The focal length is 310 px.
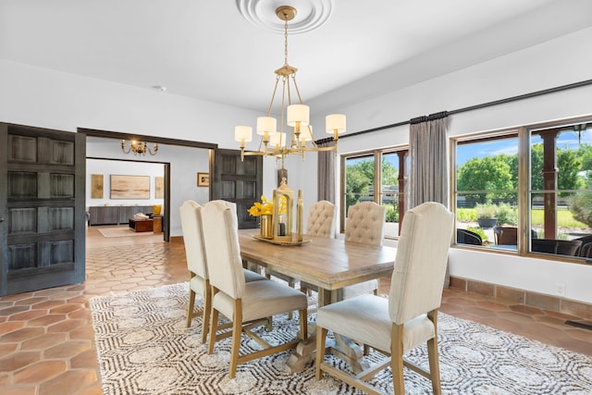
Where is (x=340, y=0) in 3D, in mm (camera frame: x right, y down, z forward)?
(356, -1565, 2439)

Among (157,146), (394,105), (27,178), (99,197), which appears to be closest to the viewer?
(27,178)

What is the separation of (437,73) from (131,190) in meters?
11.5

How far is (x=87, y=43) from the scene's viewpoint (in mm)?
3197

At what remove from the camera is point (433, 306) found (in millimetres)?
1724

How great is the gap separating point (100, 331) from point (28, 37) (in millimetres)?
2960

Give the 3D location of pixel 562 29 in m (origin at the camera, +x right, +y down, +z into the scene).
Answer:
(2.48, -1.57, 2.86)

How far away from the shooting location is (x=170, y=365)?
2.06 m

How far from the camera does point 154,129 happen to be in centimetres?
468

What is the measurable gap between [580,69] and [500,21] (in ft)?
3.17

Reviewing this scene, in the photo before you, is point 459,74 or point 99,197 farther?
point 99,197

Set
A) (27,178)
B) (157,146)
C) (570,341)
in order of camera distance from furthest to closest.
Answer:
(157,146), (27,178), (570,341)

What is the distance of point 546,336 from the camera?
2541 millimetres

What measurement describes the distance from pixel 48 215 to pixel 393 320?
4239 mm

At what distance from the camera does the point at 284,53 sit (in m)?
3.36

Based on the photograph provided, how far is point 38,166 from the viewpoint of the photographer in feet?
12.2

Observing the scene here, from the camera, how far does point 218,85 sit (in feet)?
14.5

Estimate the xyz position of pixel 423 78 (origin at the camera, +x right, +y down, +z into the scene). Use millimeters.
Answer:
(1664, -1561, 4020)

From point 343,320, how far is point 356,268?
30 centimetres

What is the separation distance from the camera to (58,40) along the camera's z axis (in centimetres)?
313

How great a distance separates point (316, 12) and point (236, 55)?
119 centimetres

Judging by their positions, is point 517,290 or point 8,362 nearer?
point 8,362

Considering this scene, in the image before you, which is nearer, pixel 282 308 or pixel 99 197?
pixel 282 308
